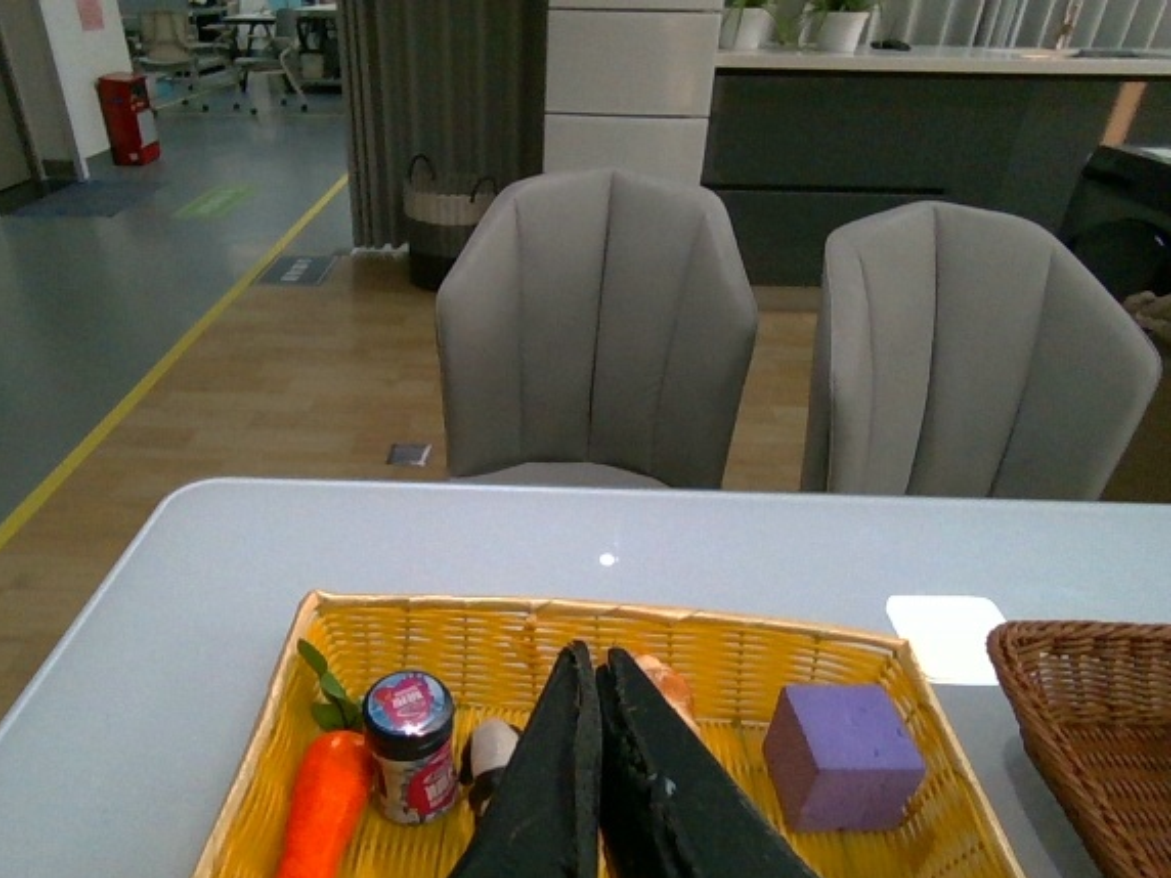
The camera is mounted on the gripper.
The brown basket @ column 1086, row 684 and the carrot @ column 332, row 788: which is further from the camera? The brown basket
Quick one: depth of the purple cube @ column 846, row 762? 42.2cm
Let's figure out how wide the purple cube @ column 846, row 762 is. 8.6cm
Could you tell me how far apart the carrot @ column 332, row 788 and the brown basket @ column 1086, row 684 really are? 47.0cm
